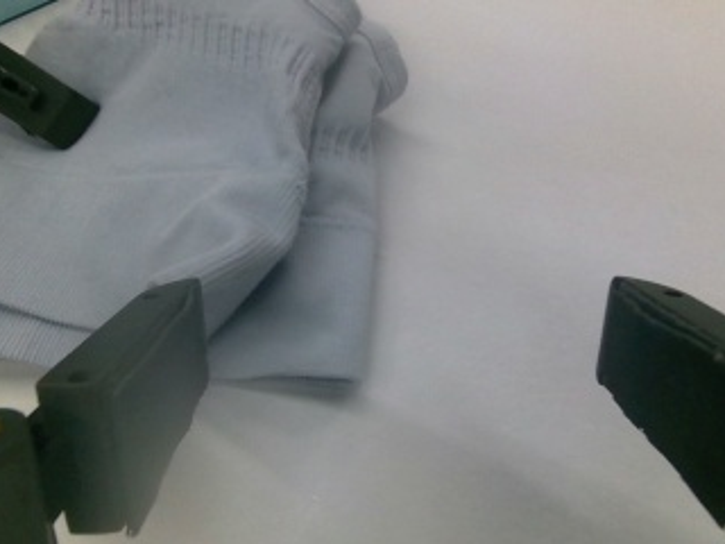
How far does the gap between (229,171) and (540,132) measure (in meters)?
0.135

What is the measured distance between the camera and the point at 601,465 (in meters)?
0.127

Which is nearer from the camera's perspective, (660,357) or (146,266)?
(660,357)

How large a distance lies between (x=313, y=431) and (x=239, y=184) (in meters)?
0.078

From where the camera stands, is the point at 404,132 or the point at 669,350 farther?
the point at 404,132

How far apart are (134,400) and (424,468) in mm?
84

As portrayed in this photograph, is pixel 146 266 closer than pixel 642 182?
Yes

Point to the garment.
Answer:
(218, 205)

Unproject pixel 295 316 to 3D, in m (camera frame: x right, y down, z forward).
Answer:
(-0.022, 0.014, 0.158)

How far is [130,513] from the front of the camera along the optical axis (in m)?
0.067

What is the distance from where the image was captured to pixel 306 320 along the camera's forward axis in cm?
15.7

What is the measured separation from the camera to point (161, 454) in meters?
0.076

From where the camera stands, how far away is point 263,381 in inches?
5.80

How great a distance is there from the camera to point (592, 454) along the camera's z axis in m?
0.129

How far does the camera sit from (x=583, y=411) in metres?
0.136

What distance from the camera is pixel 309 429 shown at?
13.7 centimetres

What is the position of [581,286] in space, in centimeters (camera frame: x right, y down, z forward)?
(7.2, 0.5, 16.3)

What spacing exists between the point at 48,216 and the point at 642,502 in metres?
0.199
